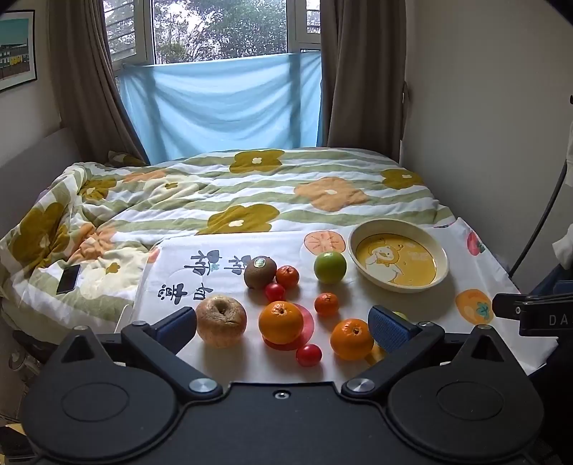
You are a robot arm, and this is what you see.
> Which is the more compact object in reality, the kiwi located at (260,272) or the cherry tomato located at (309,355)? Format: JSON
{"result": "cherry tomato"}
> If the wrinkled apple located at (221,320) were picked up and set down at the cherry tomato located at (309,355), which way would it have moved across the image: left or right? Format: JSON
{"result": "right"}
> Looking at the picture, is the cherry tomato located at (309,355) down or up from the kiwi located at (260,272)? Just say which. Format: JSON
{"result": "down"}
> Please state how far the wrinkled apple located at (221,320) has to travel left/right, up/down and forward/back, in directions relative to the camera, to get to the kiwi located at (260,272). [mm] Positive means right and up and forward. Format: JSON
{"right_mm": 40, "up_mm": 52, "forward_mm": 104}
